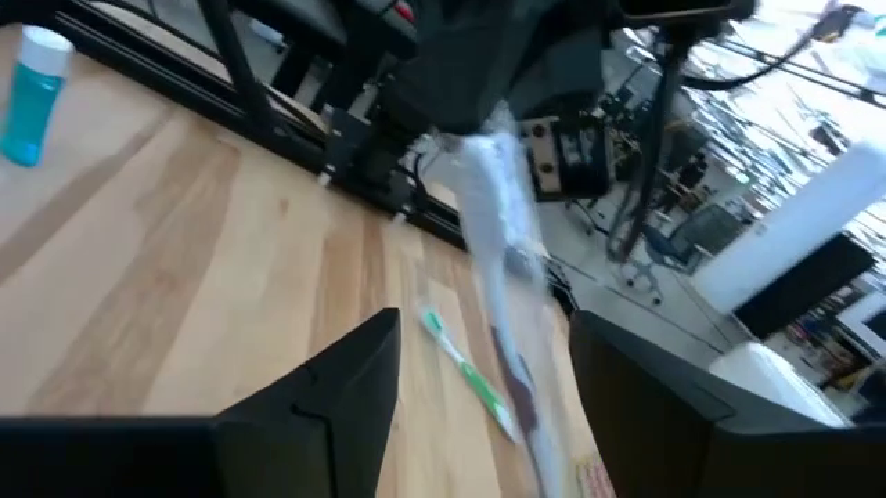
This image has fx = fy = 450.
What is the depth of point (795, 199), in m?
4.781
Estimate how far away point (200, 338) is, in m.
0.298
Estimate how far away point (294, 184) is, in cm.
50.5
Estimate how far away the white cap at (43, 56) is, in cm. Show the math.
Actual span ≈ 2.7 cm
Edge pixels: (39, 72), (50, 31)
Apparent span = √((50 - 39)² + (72 - 31)²) = 42 px
Distance = focal length · actual span / apparent span = 450 · 2.7 / 42 = 28.9 cm
